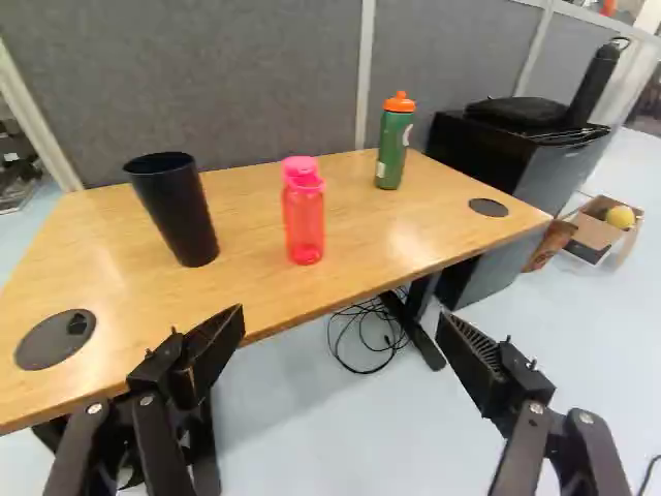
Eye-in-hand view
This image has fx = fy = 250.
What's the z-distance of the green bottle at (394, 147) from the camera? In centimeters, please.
About 60.1 cm.
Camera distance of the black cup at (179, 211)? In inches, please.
Its depth is about 13.7 in.
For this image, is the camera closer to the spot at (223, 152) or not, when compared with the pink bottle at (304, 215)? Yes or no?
no
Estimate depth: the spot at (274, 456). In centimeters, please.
Roughly 78.9 cm from the viewpoint.
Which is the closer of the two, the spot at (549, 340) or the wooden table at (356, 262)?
The wooden table at (356, 262) is closer.
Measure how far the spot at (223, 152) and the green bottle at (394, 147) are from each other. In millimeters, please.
Best guess: 512 mm.
